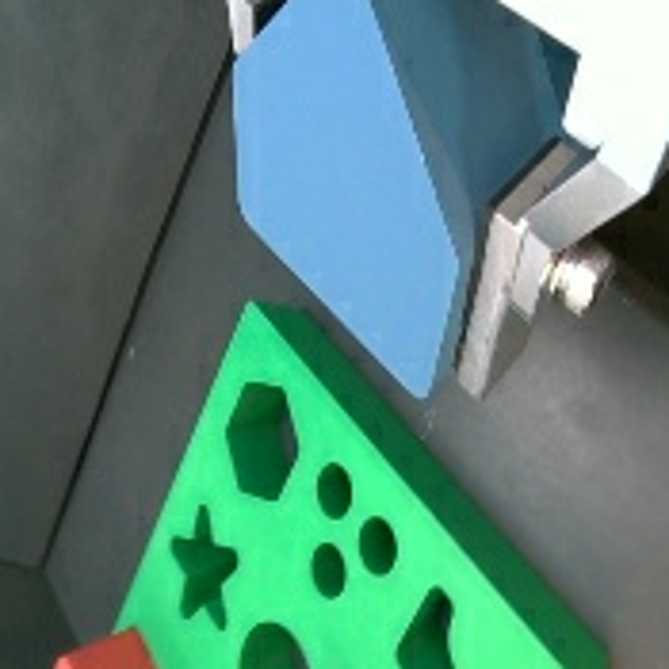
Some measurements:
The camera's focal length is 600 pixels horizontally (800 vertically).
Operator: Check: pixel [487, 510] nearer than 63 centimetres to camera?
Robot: yes
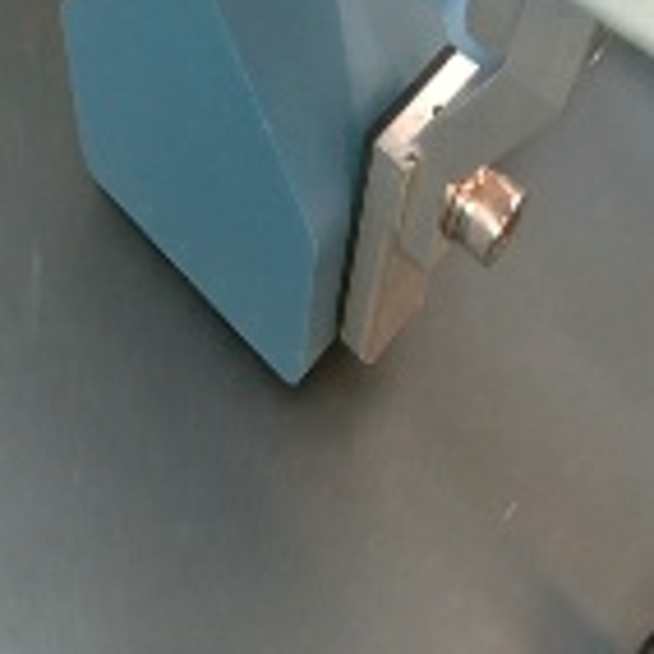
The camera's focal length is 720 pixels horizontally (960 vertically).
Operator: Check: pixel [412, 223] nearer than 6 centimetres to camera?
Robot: no
